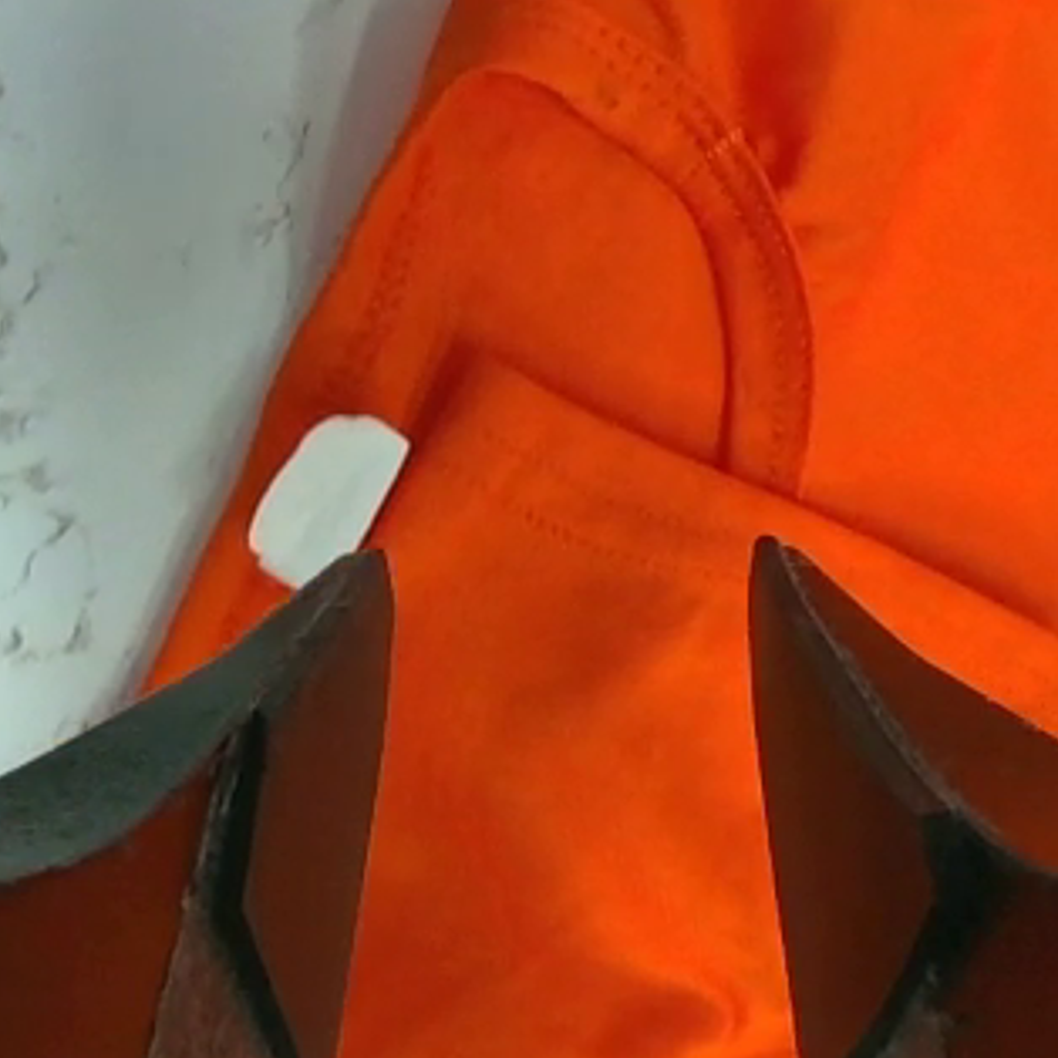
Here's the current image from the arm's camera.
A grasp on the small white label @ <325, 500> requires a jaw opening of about 1.6 cm.
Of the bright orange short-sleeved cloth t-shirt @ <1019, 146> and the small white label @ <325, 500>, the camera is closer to the small white label.
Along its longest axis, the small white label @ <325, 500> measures 2.7 cm.
